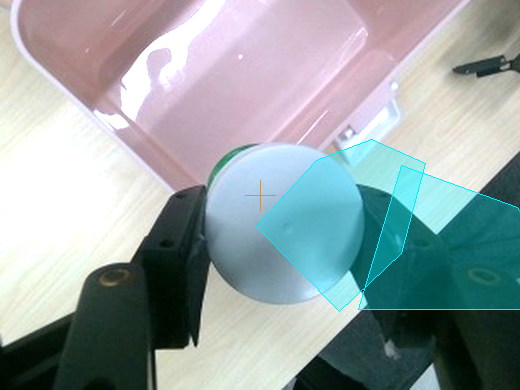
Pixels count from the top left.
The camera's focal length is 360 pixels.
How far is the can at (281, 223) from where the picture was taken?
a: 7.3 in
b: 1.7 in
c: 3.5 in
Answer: c: 3.5 in
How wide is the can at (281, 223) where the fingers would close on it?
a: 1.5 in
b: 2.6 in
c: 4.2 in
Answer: a: 1.5 in
